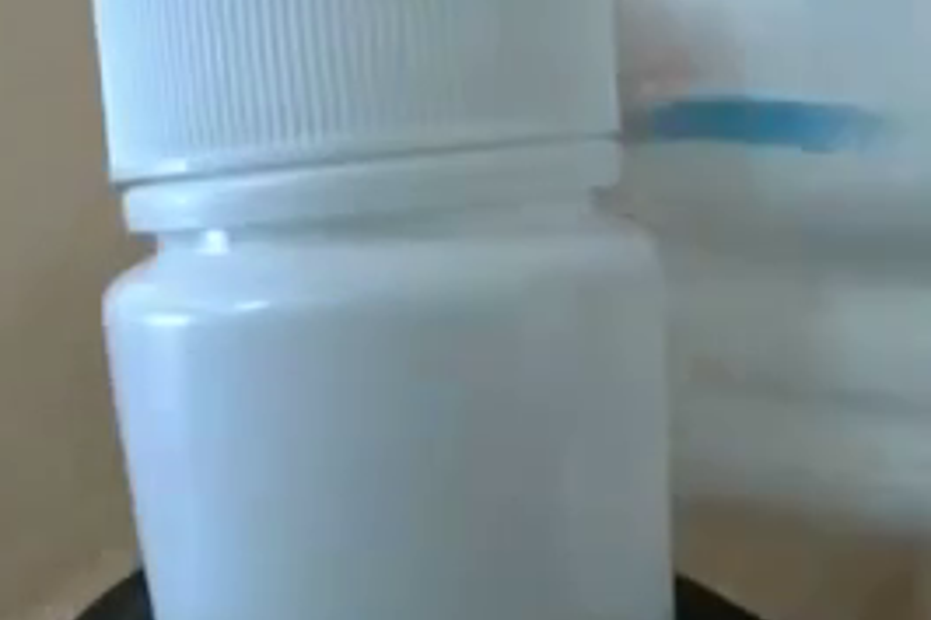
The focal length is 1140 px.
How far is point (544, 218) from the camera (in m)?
0.073
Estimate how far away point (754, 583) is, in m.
0.138
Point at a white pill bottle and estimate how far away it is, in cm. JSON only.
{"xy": [383, 432], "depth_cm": 7.0}
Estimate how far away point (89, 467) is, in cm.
14.5
